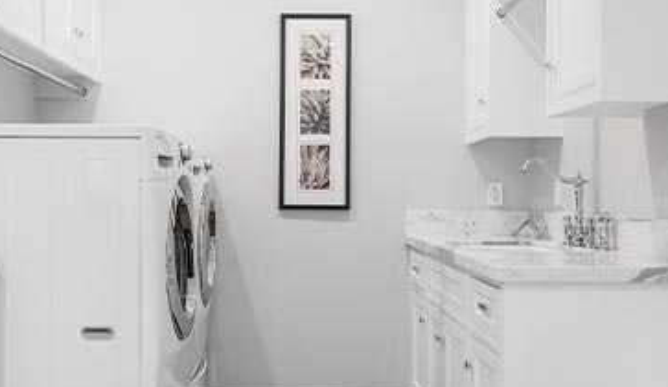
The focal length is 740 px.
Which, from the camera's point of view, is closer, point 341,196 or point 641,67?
point 641,67

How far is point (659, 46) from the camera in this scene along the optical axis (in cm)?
204

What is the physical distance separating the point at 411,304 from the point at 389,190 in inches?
23.1

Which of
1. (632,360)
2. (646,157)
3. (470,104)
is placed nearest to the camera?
(632,360)

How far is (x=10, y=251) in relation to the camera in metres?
2.05

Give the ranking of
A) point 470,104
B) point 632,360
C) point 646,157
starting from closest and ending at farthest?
point 632,360
point 646,157
point 470,104

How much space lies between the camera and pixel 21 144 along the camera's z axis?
6.75ft

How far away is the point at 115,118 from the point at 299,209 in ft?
3.43

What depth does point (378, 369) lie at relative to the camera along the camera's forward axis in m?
3.75

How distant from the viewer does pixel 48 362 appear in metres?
2.05

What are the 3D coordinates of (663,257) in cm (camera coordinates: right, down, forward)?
(99, 19, 227)

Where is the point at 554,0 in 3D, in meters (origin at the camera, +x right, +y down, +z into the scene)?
(0.70, -0.61, 2.42)

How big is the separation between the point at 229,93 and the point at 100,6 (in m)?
0.77

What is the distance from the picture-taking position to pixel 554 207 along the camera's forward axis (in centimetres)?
332

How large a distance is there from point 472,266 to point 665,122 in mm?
728

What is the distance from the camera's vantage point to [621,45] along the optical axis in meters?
2.03

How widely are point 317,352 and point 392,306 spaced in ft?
1.48

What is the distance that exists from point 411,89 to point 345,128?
0.39m

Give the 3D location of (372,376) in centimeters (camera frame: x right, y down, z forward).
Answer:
(19, 94, 374)

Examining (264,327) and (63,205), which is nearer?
(63,205)

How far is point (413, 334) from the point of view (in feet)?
11.8

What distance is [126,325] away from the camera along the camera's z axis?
2074 millimetres

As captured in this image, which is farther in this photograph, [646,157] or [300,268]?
[300,268]
